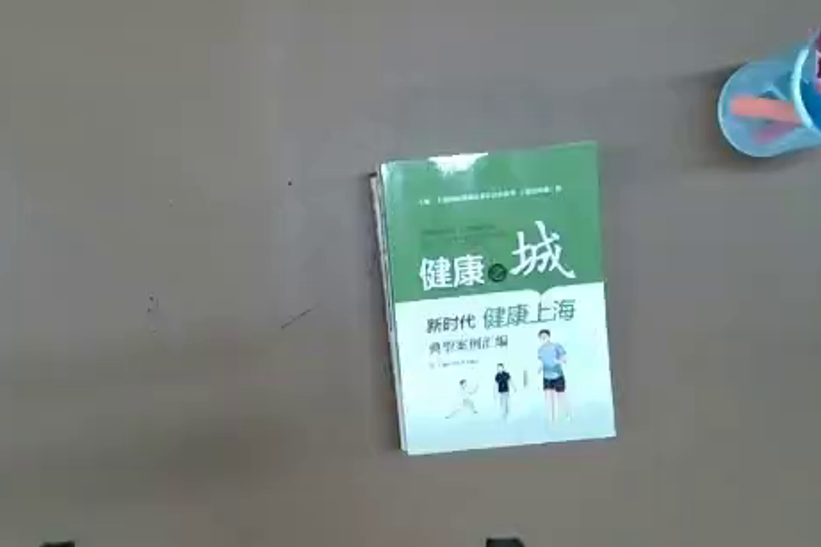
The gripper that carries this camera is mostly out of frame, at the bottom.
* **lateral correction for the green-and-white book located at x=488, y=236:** right
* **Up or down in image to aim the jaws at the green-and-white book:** up
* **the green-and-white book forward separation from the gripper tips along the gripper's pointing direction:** 40.7 cm
